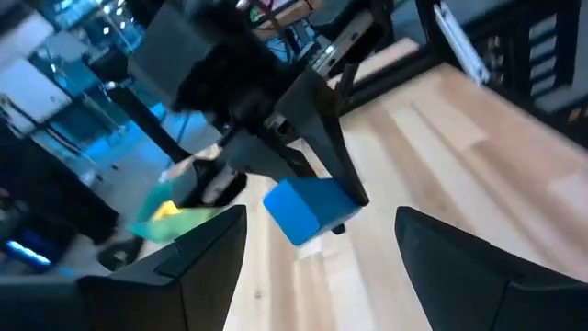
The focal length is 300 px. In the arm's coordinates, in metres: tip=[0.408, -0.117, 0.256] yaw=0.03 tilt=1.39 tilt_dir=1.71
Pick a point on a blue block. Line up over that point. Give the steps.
Blue block: pixel (308, 211)
Where the gripper would land: (324, 220)
Gap right in the image: about -0.005 m
Gap up in the image: about 0.005 m
Image right, in the arm's axes = (cos(yaw), sin(yaw)) = (cos(0.03), sin(0.03)) = (1.000, 0.030)
Image up, in the arm's axes = (-sin(yaw), cos(yaw)) = (-0.030, 1.000)
Move = gap right * image right + gap up * image up = -0.005 * (1.000, 0.030) + 0.005 * (-0.030, 1.000) = (-0.005, 0.005) m
Goal = tip + move = (0.408, -0.117) + (-0.005, 0.005) = (0.403, -0.112) m
Distance to move = sqrt((-0.005)^2 + 0.005^2) = 0.007 m
Already lined up (within 0.02 m)? 0.007 < 0.02, so yes
